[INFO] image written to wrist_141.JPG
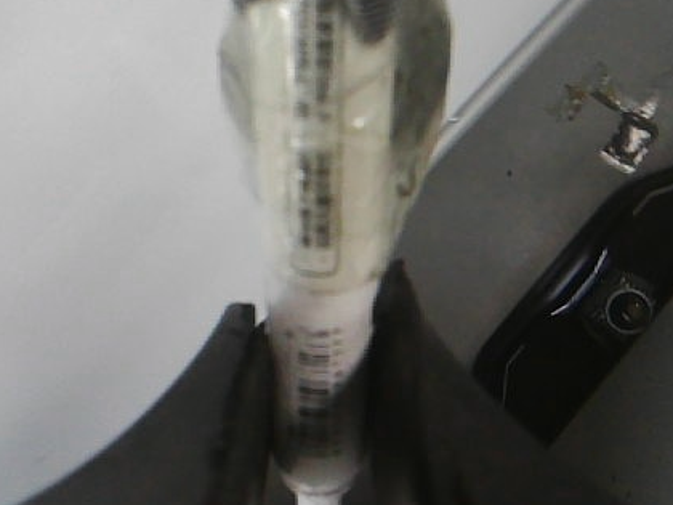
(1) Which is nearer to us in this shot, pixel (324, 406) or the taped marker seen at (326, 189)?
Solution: taped marker seen at (326, 189)
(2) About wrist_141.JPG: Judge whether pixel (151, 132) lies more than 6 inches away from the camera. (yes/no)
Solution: Yes
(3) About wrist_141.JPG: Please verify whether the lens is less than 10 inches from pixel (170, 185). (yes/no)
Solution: No
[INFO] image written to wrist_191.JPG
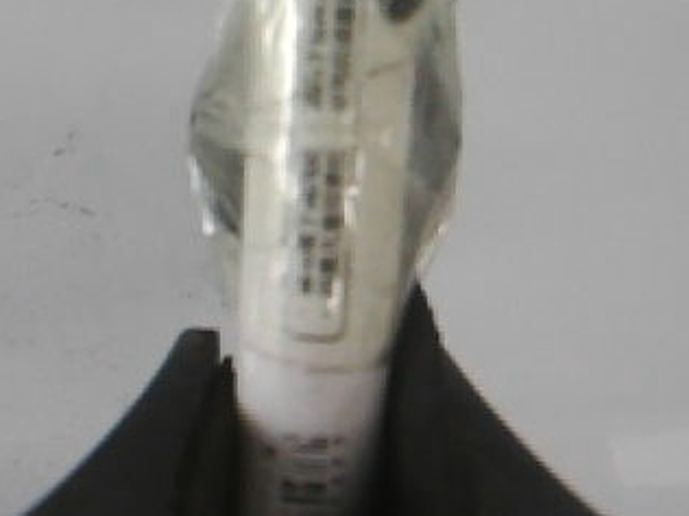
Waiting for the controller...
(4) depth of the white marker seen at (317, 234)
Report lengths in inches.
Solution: 3.7
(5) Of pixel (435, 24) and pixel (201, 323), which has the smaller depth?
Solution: pixel (435, 24)
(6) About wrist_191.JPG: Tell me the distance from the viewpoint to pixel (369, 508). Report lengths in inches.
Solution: 4.2
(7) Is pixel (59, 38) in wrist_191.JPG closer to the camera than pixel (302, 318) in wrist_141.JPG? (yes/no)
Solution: No
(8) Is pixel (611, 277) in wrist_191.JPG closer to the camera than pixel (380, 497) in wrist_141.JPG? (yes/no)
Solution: No
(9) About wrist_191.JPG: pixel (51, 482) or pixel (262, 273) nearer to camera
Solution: pixel (262, 273)
